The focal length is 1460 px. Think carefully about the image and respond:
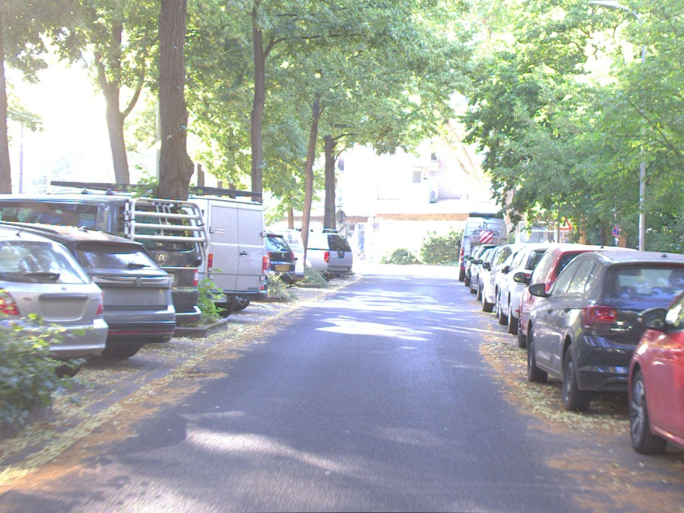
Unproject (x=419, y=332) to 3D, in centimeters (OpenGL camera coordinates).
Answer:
(123, -120, -2335)

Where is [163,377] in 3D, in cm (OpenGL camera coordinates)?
(-193, -130, -1582)

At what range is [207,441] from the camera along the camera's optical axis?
10808 mm

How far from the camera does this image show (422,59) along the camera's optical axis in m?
37.7

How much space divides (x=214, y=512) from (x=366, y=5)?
2706cm

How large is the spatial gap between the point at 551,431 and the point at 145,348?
714 centimetres

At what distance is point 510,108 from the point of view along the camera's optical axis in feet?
175

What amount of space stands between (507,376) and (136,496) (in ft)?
26.6

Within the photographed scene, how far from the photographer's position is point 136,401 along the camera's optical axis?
44.3 feet

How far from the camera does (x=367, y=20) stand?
112 ft

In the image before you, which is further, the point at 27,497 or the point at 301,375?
the point at 301,375

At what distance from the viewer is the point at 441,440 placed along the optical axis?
36.0ft

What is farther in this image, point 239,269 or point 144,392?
point 239,269

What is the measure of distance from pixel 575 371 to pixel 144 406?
3902mm

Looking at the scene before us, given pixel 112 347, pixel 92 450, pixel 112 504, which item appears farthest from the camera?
pixel 112 347

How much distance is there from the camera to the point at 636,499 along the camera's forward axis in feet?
28.6

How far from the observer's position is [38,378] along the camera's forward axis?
1073 cm

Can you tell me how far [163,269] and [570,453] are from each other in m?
7.31

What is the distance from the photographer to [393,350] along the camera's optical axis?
64.4ft

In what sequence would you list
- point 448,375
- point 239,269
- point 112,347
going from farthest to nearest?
1. point 239,269
2. point 448,375
3. point 112,347

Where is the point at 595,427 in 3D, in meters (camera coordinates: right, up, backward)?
(2.09, -1.40, -12.03)

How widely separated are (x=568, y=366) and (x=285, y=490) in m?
5.23
